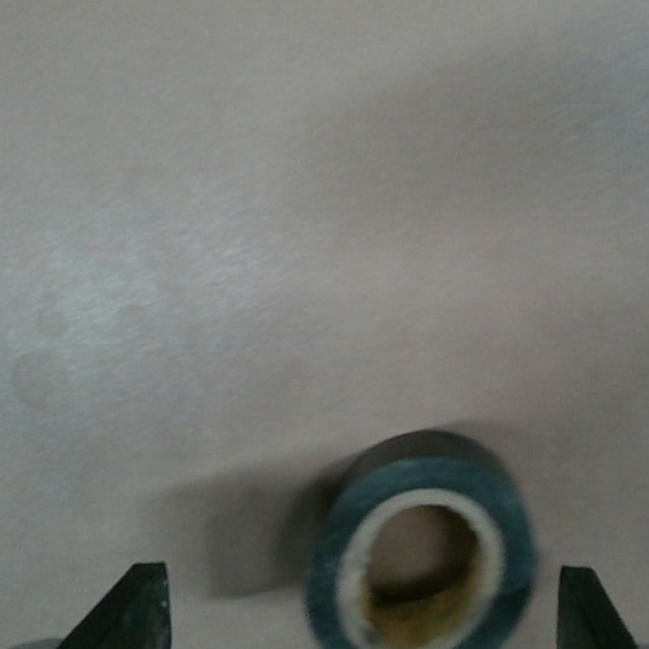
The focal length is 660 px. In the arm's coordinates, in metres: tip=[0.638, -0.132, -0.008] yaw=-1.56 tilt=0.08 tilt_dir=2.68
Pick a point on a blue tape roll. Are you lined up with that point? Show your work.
Blue tape roll: at (417, 470)
Where the gripper would land: (363, 609)
Error right in the picture ≈ 0.015 m
Error up in the picture ≈ 0.044 m
Picture right, in the arm's axes = (cos(yaw), sin(yaw)) = (cos(-1.56), sin(-1.56)) = (0.011, -1.000)
Picture up, in the arm's axes = (-sin(yaw), cos(yaw)) = (1.000, 0.011)
Move = error right × picture right + error up × picture up = 0.015 × (0.011, -1.000) + 0.044 × (1.000, 0.011) = (0.044, -0.015) m
Goal = tip + move = (0.638, -0.132) + (0.044, -0.015) = (0.682, -0.147) m
Length of the move = √(0.044² + (-0.015)²) = 0.046 m
Lined up (within 0.02 m)? 0.046 ≥ 0.02, so no
